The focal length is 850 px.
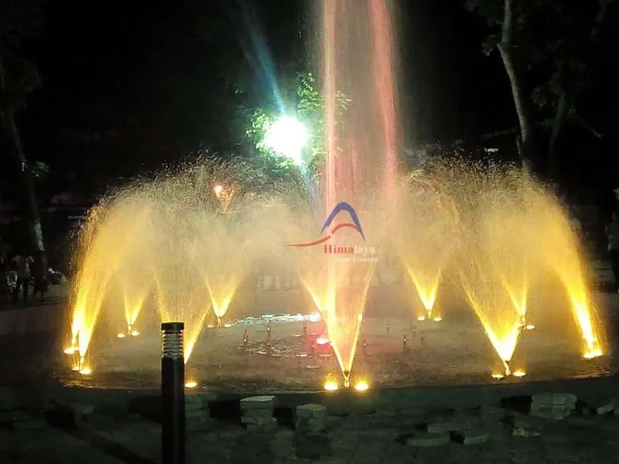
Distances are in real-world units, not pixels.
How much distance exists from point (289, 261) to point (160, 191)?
5111 mm

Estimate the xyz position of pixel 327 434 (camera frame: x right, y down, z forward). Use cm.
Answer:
(16, 182, 764)

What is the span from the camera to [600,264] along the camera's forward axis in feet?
82.7

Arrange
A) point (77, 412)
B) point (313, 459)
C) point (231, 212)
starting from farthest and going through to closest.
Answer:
1. point (231, 212)
2. point (77, 412)
3. point (313, 459)

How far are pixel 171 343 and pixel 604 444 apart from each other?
371 centimetres

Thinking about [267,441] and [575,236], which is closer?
[267,441]

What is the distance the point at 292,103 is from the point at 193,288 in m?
8.52

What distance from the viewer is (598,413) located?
320 inches

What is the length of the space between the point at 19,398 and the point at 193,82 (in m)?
22.8

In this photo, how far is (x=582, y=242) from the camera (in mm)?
27220

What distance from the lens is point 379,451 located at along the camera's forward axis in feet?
23.2

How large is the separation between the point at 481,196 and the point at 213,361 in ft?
39.8

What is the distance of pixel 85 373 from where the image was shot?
1108 centimetres

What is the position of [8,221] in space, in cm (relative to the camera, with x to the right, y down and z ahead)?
(-1114, -41, 3179)

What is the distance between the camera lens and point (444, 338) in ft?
45.6

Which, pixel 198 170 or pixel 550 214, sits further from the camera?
pixel 198 170

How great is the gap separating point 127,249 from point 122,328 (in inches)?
144

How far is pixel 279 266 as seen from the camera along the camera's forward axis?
24.3 metres

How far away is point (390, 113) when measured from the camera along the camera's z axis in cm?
2776

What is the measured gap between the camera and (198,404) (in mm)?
8433

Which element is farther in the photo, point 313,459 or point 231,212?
point 231,212

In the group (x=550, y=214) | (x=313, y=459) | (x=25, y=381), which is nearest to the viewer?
(x=313, y=459)

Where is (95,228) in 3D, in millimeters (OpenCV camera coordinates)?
(-5772, -84, 23055)
